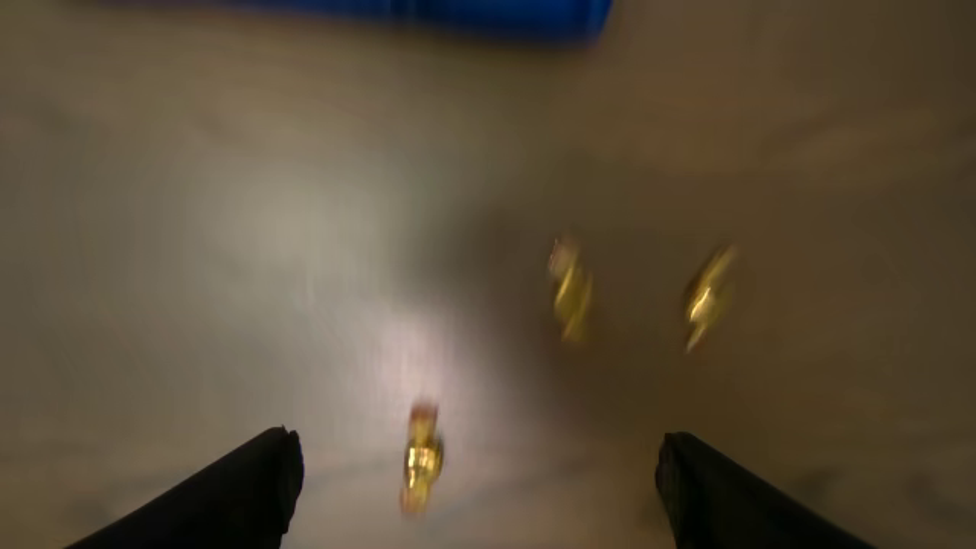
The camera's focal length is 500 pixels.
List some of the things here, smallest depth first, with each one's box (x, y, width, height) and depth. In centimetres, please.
- gold wrapped candy: [549, 236, 44, 107], 28.8 cm
- gold wrapped candy: [401, 403, 43, 112], 28.8 cm
- gold wrapped candy: [685, 246, 52, 106], 29.4 cm

